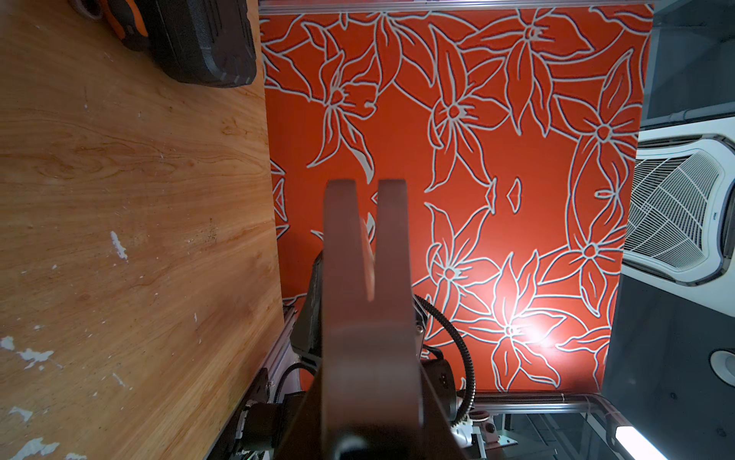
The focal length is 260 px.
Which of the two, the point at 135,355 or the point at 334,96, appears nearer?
the point at 135,355

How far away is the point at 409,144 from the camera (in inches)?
26.73

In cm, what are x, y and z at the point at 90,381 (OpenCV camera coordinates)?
(-23.9, 12.6, 21.8)

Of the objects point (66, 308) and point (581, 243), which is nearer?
point (66, 308)

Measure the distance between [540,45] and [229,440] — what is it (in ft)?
3.240

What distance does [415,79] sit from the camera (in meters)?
0.652

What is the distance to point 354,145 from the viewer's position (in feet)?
2.259

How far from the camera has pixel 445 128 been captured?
0.666 m

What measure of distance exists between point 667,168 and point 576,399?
58.92 inches

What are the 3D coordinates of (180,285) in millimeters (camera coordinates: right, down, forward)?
(-240, 74, 321)

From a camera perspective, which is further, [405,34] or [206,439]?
[405,34]

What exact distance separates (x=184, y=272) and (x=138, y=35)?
0.243 metres

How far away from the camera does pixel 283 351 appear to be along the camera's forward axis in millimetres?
662

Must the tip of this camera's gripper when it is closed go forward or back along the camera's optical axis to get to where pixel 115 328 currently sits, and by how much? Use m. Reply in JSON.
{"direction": "forward", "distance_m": 0.145}

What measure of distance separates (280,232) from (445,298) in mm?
505

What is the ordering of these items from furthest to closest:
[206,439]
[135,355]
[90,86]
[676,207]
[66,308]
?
[676,207] > [206,439] > [135,355] > [90,86] > [66,308]

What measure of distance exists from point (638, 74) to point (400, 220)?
0.910 meters

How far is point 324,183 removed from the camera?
2.327 feet

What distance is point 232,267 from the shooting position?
1.444ft

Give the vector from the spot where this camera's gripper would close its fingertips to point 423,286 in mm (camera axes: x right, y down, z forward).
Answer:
(150, 121, 646)

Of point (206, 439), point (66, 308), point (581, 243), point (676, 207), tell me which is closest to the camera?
point (66, 308)

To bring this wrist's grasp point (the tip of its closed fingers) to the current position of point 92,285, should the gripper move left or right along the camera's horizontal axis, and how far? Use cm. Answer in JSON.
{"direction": "left", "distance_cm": 24.1}

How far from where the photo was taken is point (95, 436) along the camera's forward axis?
221 millimetres

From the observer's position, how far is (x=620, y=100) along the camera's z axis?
636 mm

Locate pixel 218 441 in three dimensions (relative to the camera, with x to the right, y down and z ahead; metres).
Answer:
(-0.230, 0.308, 0.386)

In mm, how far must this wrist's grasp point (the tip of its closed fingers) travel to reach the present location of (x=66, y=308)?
265

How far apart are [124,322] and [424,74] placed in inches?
27.62
